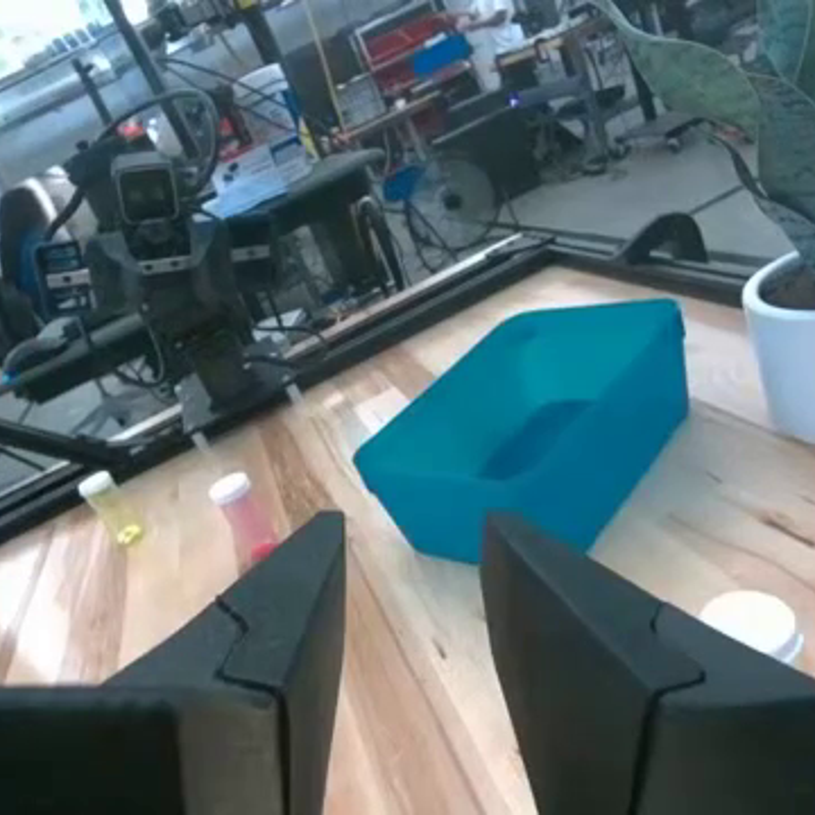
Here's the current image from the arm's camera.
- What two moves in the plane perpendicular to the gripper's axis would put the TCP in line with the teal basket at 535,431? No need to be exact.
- Aligning the claw with the teal basket at 535,431 in the gripper's own frame takes 11 cm right and 13 cm down.
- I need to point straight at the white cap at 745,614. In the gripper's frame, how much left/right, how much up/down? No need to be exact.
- The in-plane displacement from the gripper axis to the white cap at 745,614 amounts to 11 cm right and 8 cm down.
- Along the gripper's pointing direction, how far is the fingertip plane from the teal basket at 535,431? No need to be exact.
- The teal basket at 535,431: 35 cm.
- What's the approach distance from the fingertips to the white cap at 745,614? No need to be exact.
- 9 cm or so.
